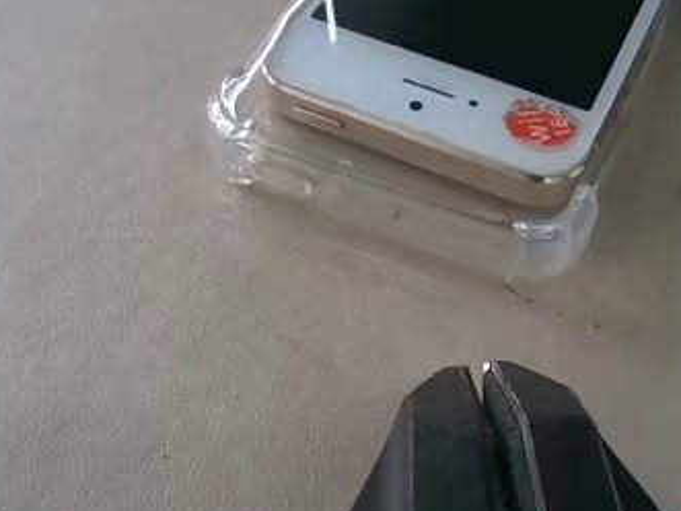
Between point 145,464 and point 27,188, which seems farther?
point 27,188

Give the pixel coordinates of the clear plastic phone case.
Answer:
(540,240)

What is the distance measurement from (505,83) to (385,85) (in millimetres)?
18

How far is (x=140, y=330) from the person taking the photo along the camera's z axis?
0.384 ft

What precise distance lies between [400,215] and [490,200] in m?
0.014

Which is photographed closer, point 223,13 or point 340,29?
point 340,29

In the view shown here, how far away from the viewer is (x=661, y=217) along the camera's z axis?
12.8cm

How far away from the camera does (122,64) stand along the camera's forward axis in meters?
0.146

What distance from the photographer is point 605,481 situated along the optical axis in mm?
72

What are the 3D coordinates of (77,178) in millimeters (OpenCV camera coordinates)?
(-44, -13, 142)

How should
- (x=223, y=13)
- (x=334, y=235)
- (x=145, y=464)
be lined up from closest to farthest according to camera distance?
1. (x=145, y=464)
2. (x=334, y=235)
3. (x=223, y=13)

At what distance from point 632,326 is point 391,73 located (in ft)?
0.174

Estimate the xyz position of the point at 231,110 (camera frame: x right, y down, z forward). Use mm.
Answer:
(-17, -23, 134)

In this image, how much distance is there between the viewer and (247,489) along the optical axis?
0.110 meters

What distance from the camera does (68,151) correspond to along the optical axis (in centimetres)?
15.0

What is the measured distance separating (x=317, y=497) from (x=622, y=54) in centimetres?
8.4

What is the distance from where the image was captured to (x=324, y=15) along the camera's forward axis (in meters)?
0.136

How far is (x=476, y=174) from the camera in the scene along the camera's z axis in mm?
120
